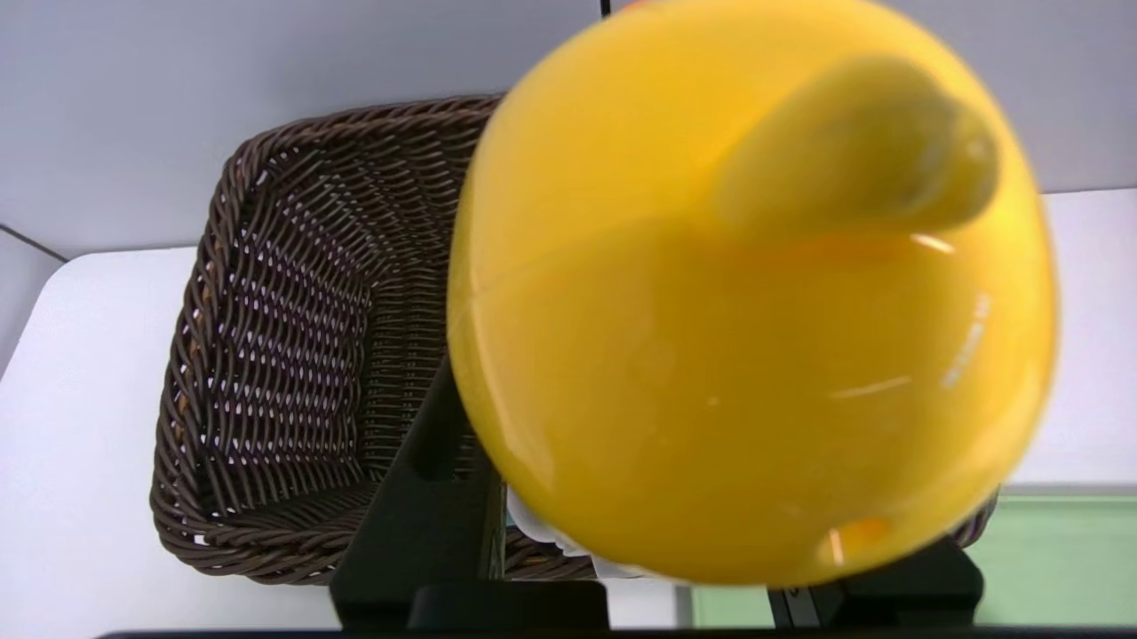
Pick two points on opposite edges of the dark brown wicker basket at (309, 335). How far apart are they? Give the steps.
True span ~ 20.3 cm
Edge pixels: (258, 580), (358, 110)
Apparent span = sqrt((358 - 258)**2 + (580 - 110)**2) = 481 px
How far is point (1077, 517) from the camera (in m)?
0.253
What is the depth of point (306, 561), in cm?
19.7
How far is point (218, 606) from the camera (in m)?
0.293
